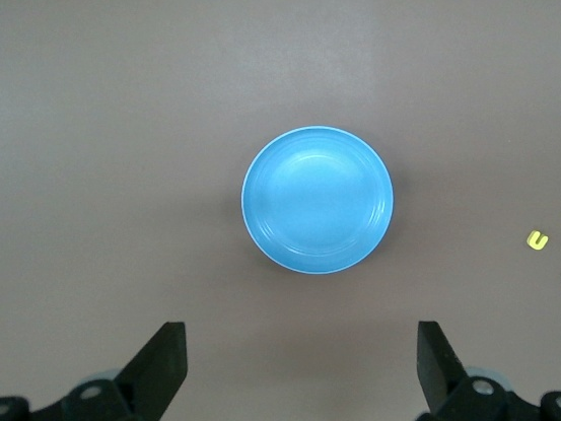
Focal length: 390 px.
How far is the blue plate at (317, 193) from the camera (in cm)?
50.8
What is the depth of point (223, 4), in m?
0.493
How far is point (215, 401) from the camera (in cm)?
58.0
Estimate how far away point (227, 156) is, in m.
0.524
